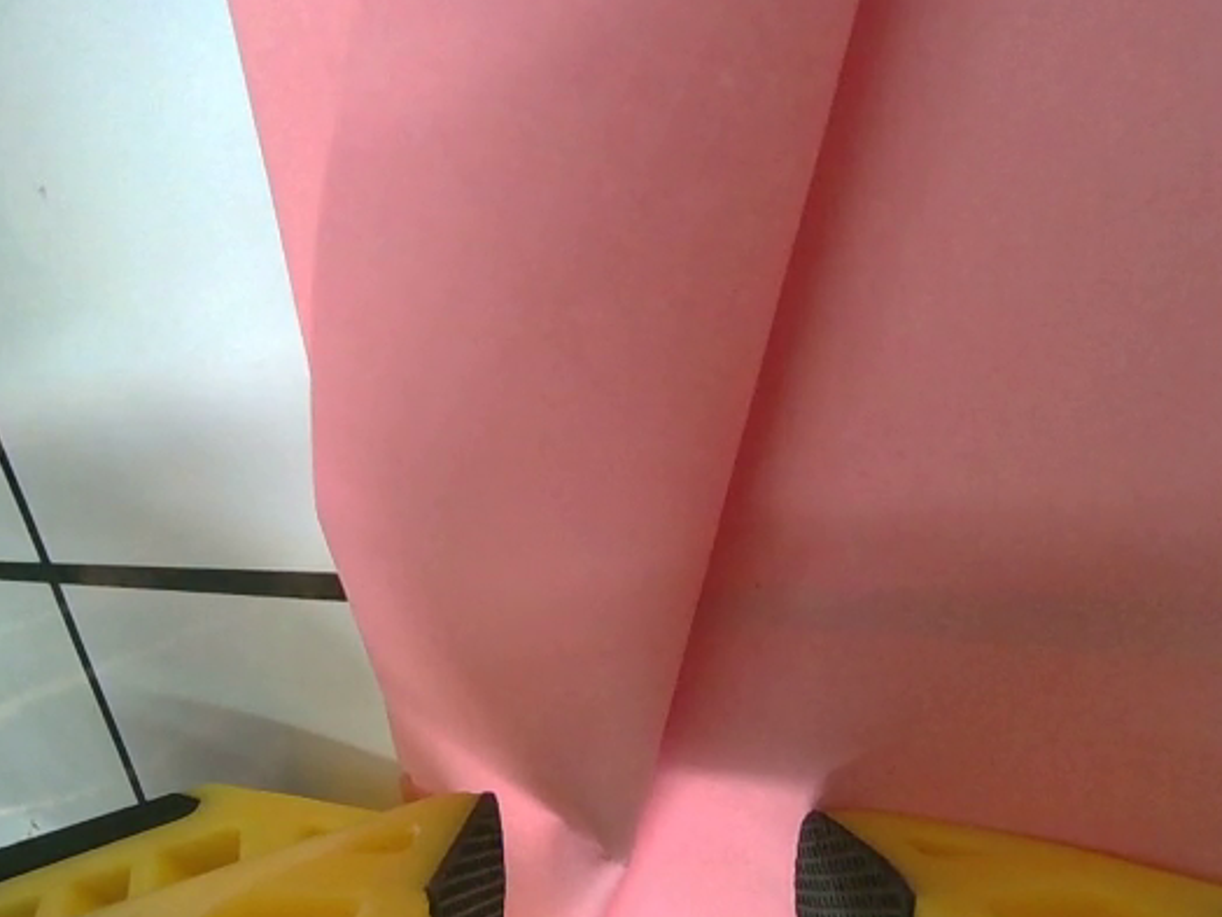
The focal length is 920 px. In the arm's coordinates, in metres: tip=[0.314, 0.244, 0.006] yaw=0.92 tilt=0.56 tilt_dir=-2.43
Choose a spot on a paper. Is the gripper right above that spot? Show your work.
Paper: pixel (840, 346)
Spot straight below the gripper: (672, 835)
Gap right in the picture ≈ 0.017 m
Gap up in the picture ≈ 0.052 m
Picture right, in the arm's axes = (cos(yaw), sin(yaw)) = (cos(0.92), sin(0.92)) = (0.606, 0.796)
Picture up, in the arm's axes = (-sin(yaw), cos(yaw)) = (-0.796, 0.606)
Move = gap right * picture right + gap up * picture up = 0.017 * (0.606, 0.796) + 0.052 * (-0.796, 0.606) = (-0.031, 0.045) m
Goal = tip + move = (0.314, 0.244) + (-0.031, 0.045) = (0.283, 0.289) m
Distance to move = sqrt((-0.031)^2 + 0.045^2) = 0.055 m
Lined up (within 0.02 m)? 0.055 >= 0.02, so no
